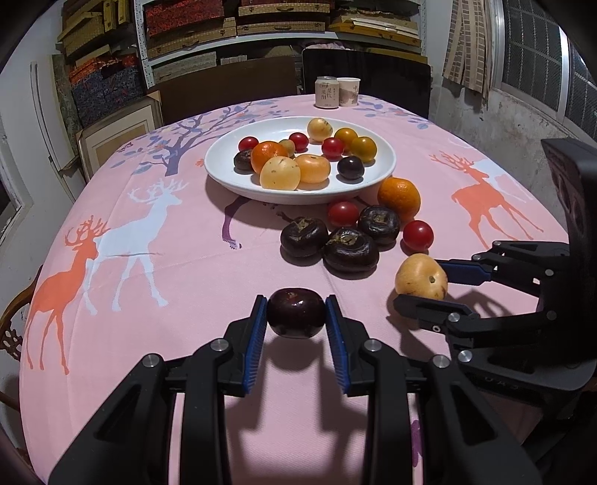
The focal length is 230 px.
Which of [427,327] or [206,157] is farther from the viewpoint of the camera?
[206,157]

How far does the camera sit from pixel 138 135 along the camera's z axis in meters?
1.010

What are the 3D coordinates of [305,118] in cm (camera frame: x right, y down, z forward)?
(1.8, -23.3, 37.3)

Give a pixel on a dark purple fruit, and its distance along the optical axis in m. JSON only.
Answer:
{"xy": [296, 312], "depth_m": 0.108}

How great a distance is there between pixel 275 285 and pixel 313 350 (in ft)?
0.203

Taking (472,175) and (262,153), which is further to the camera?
(472,175)

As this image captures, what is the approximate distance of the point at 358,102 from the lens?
58.8 cm

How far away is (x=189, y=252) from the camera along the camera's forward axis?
0.209 meters

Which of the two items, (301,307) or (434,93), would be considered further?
(434,93)

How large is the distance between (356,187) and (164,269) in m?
0.200

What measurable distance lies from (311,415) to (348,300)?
9.0 cm

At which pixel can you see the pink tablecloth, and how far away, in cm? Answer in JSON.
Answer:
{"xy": [187, 269], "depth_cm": 19.6}

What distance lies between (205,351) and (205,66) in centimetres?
151.1

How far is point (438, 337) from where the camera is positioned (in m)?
0.140

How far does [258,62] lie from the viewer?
1016 millimetres

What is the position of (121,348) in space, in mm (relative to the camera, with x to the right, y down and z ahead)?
(-143, 84, 135)

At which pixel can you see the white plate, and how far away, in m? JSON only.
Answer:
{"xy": [224, 164], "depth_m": 0.293}

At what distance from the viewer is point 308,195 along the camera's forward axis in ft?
0.670

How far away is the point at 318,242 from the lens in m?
0.189

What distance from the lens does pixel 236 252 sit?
20.9cm
